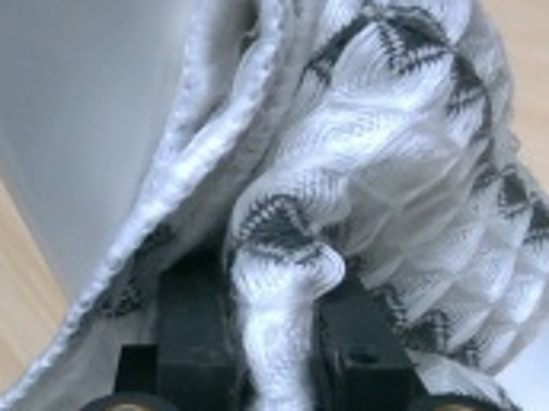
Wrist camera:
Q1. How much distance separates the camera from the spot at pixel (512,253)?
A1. It's 0.105 meters away.

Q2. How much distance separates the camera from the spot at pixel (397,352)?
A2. It's 0.075 meters away.

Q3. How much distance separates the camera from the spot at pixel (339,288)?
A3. It's 0.088 meters away.

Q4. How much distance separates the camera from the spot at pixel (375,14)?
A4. It's 0.087 meters away.

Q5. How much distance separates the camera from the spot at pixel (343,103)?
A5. It's 0.088 meters away.

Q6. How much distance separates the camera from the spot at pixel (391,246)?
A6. It's 0.099 meters away.

